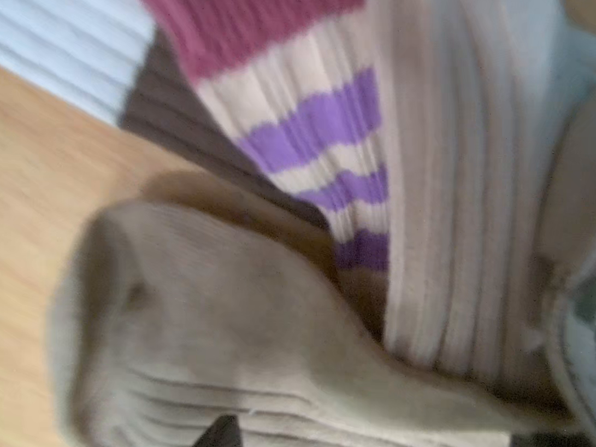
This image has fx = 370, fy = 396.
1. depth from camera for pixel (107, 389)
Round it.
5 inches
2. Compute the depth of pixel (63, 430) in camera coordinates. Round it.
5 inches
3. In three-dimensional space, how far apart are pixel (186, 137) and pixel (107, 389)? Round it.
3 inches
4. For pixel (4, 439) and pixel (186, 137), whose distance to the camera is larger?
pixel (4, 439)
5. Along the viewing direction, how far away is pixel (33, 142)? Round it.
5 inches
6. How far away does pixel (123, 26) sit from the point where this was shot? Round it.
4 inches
7. What's the distance to pixel (143, 48) from the camera position? Round it.
4 inches
